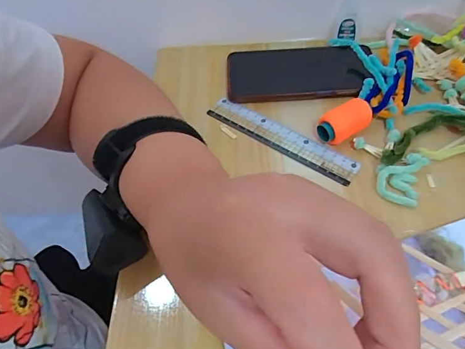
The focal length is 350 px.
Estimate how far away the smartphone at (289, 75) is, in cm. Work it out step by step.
Edge pixels: (226, 82), (369, 73)
Actual size parallel to the image plane: about 15.8 cm
Apparent size = sqrt((369 - 226)^2 + (82 - 73)^2) = 143 px
Depth = focal length * actual size / apparent size = 350 * 15.8 / 143 = 38.7 cm
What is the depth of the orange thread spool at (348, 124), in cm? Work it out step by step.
Edge pixels: (318, 136), (370, 106)
Actual size parallel to the image plane: about 5.6 cm
Apparent size = sqrt((370 - 318)^2 + (136 - 106)^2) = 60 px
Depth = focal length * actual size / apparent size = 350 * 5.6 / 60 = 32.7 cm
